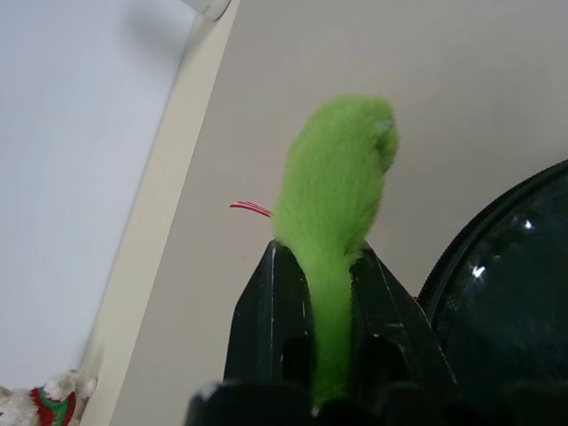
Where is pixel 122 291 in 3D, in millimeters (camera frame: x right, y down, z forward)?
(-230, 111, 500)

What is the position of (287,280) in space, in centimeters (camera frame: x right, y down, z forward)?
(0.1, 1.3, 6.8)

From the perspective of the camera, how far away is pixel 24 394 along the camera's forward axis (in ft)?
1.296

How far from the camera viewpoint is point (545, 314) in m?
0.115

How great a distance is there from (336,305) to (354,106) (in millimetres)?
44

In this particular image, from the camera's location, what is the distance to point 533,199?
125mm

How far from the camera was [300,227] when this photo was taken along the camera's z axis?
74 millimetres

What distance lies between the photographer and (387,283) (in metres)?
0.068

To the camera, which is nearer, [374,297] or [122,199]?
[374,297]

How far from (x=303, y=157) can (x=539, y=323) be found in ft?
0.337

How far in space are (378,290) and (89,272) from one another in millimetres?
572

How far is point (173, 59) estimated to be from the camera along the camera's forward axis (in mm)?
633

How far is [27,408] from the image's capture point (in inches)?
15.31

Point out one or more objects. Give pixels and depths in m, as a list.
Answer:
- lime-green fuzzy tuft (341, 169): 0.074 m

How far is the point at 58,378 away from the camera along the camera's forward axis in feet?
1.364

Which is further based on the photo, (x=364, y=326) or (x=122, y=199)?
(x=122, y=199)

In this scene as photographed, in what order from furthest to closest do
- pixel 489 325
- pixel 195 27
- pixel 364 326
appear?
pixel 195 27 → pixel 489 325 → pixel 364 326

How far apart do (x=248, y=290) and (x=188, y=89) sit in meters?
0.572
